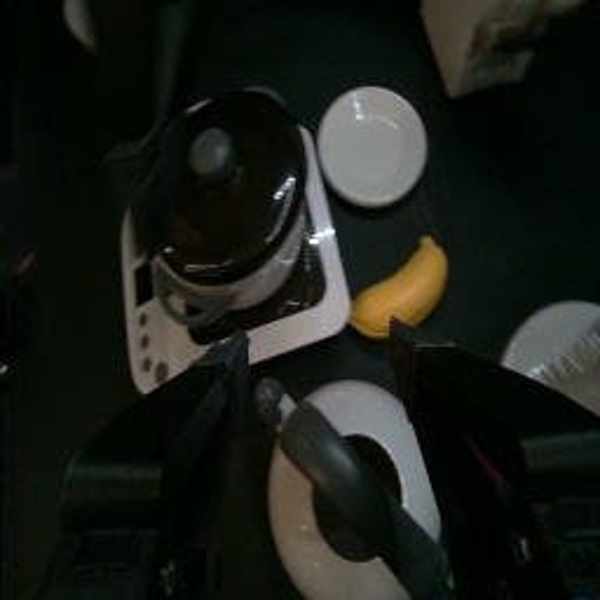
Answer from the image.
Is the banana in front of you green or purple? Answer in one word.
Yellow
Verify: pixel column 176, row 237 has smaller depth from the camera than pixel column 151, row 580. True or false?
False.
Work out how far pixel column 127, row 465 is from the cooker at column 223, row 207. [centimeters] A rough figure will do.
16
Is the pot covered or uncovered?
The pot is covered with a dark lid.
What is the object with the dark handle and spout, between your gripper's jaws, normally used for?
Boiling and pouring water
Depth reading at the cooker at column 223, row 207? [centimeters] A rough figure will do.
21
